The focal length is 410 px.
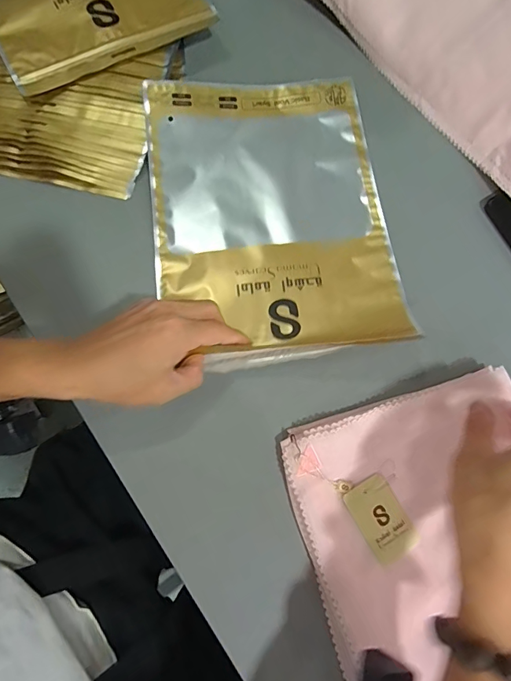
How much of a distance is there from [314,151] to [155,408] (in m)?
0.336

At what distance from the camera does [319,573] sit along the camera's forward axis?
13.15 inches

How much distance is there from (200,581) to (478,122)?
0.554 meters

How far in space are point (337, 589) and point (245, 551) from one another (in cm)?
8.2

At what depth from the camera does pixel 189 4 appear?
50.1 cm

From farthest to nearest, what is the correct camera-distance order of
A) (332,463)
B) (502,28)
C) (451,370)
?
1. (502,28)
2. (451,370)
3. (332,463)

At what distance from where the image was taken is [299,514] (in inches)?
13.68

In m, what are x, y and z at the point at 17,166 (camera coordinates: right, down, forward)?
(-0.259, -0.189, 0.456)

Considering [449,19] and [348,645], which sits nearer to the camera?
[348,645]

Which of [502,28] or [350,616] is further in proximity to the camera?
[502,28]

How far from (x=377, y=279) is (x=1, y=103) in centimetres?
45.2

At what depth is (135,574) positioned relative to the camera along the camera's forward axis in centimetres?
40.2

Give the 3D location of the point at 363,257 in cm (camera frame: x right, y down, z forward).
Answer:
(11.3, -8.7, 43.2)

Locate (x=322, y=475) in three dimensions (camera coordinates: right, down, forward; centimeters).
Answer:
(5.8, 11.7, 35.4)

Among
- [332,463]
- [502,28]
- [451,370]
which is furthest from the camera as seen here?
[502,28]

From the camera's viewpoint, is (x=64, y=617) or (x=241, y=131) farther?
(x=241, y=131)

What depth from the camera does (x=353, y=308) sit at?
40.8 cm

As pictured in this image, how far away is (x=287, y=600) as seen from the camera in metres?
0.341

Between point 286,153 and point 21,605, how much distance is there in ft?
1.677

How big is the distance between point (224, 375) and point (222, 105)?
1.049 feet

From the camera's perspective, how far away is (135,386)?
32.2 cm

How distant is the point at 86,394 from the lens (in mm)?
314

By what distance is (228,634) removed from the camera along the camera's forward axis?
33.5 centimetres
